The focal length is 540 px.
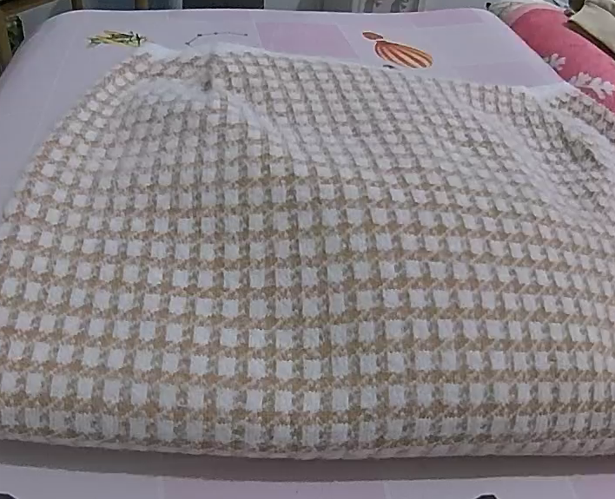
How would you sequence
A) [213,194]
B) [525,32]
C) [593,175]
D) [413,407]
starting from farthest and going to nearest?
[525,32], [593,175], [213,194], [413,407]

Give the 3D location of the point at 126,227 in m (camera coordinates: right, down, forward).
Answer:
(-0.084, -0.012, 0.240)

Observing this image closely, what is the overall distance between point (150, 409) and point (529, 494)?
6.95 inches

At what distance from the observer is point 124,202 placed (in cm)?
25.0

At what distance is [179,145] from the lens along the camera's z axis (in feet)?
0.891

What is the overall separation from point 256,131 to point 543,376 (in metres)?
0.181

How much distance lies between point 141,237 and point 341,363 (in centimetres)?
10.7

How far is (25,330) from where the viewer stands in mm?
198

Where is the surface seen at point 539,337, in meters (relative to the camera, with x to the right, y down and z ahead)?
(0.104, 0.035, 0.220)

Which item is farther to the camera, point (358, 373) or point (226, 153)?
point (226, 153)

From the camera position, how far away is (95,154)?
27.7 cm

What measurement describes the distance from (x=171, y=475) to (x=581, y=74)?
60.3 cm

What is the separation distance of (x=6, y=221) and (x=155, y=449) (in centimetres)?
12.7

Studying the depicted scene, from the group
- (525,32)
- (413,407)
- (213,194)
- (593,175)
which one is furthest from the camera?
(525,32)

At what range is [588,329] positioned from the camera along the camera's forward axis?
22.6 cm

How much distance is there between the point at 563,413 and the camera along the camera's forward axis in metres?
0.210

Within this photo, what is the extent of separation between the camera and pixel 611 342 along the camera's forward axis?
0.751 ft

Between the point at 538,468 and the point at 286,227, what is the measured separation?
0.166 metres

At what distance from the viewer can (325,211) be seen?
241 millimetres

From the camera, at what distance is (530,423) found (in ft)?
0.679

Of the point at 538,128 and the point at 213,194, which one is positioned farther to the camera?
the point at 538,128

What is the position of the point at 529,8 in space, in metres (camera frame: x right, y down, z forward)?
(0.320, -0.356, 0.664)

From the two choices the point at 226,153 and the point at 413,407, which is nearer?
the point at 413,407
